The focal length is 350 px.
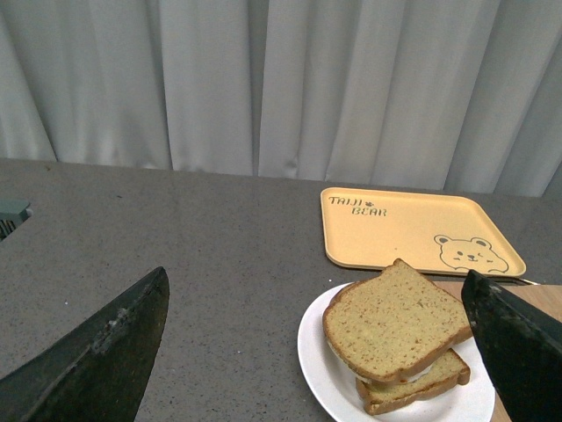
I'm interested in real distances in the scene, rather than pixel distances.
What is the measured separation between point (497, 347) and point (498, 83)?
0.72 metres

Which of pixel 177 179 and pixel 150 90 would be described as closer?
pixel 150 90

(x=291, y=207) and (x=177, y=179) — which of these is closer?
(x=291, y=207)

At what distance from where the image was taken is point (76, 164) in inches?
30.33

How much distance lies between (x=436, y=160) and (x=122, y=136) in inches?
25.70

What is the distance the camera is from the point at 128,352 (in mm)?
77

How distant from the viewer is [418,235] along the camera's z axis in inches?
24.15

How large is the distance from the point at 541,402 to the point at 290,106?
0.64m

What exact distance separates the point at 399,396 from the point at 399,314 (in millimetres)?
77

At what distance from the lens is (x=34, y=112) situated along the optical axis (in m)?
0.71

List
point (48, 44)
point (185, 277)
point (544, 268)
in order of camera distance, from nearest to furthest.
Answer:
point (185, 277)
point (544, 268)
point (48, 44)

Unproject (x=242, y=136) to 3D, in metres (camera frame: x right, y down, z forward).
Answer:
(-0.077, -0.161, 0.712)

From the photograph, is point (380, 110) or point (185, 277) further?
point (380, 110)

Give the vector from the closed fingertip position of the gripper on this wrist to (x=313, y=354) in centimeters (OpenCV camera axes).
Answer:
(2.5, 12.3, 26.3)

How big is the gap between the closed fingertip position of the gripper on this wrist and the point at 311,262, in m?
0.44

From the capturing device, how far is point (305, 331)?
385 mm

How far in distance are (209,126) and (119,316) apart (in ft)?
2.19

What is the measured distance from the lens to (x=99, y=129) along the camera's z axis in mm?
739

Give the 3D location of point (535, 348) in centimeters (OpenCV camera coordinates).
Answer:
(5.4, 2.8, 7.4)

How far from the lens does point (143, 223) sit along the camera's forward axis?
595 mm

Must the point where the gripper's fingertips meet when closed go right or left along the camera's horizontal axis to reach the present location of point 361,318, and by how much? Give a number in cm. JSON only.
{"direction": "right", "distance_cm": 7.5}

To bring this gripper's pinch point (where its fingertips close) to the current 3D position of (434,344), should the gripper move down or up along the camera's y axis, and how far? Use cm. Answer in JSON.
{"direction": "down", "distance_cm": 10.1}

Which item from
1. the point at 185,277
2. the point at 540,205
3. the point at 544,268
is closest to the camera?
the point at 185,277

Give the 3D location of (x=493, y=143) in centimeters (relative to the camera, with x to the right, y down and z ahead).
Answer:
(42.8, -14.5, 69.8)

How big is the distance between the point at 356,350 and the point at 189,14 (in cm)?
57.9

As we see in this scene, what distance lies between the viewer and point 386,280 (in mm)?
406

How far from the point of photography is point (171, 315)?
43.4 cm
